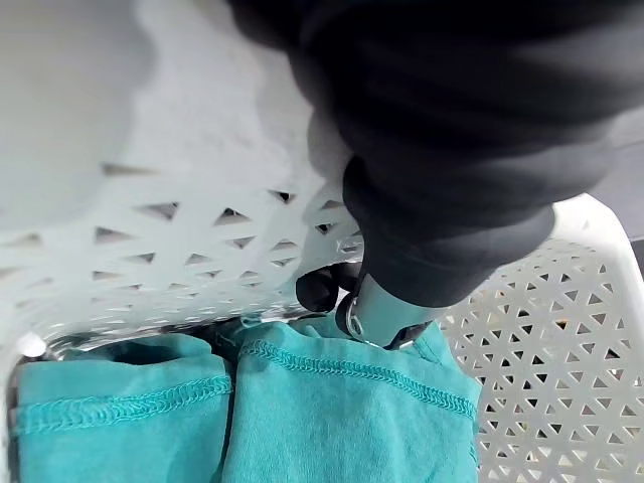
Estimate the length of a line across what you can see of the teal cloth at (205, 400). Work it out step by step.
Real size ≈ 18.2 cm
Edge pixels: (20, 400), (476, 400)
Apparent size = 476 - 20 = 456 px
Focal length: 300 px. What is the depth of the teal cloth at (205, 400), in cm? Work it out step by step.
Distance from the camera = focal length * real size / apparent size = 300 * 18.2 / 456 = 12.0 cm
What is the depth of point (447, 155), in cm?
5.2
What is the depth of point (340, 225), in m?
0.091
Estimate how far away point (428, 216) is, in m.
0.063
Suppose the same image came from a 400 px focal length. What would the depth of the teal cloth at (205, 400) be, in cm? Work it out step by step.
Distance from the camera = focal length * real size / apparent size = 400 * 18.2 / 456 = 16.0 cm
